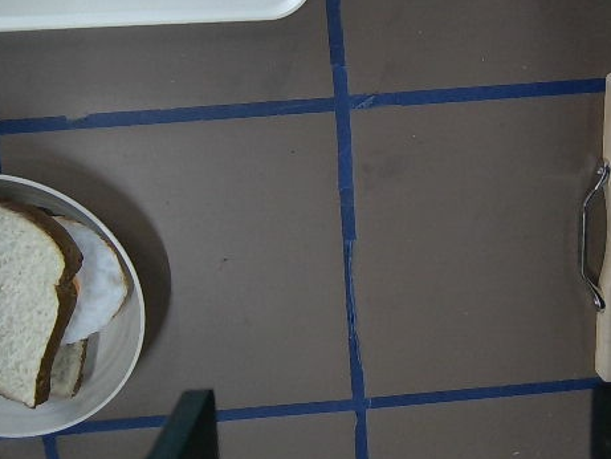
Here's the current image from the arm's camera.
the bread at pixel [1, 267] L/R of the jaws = left
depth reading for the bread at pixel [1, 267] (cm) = 40.1
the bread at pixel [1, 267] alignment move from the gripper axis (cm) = 24.2 left, 2.7 down
